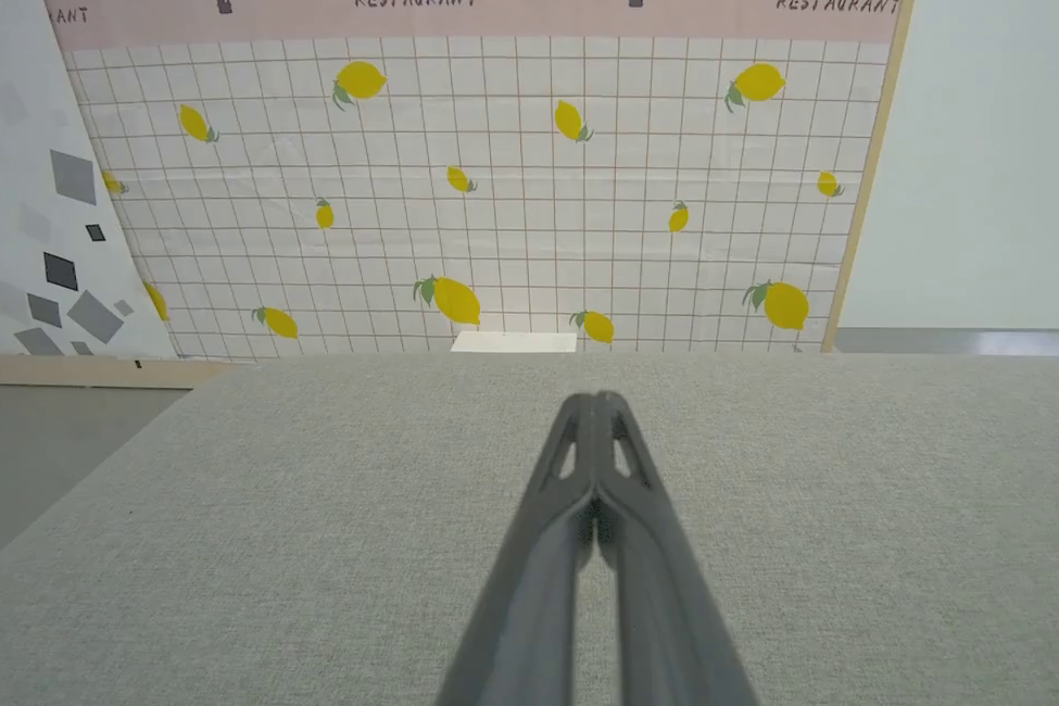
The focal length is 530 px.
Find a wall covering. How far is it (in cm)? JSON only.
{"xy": [408, 169], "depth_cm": 85.4}
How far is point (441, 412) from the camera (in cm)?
37.4
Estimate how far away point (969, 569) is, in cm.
24.3
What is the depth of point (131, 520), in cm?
29.5
